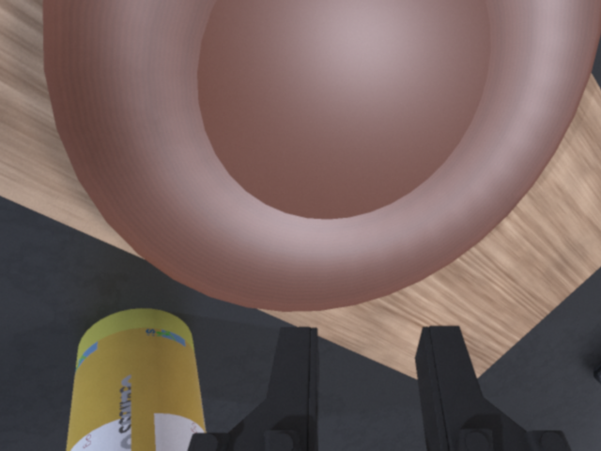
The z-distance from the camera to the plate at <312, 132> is nine inches.
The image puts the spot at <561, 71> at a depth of nine inches.
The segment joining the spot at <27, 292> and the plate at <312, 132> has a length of six inches.
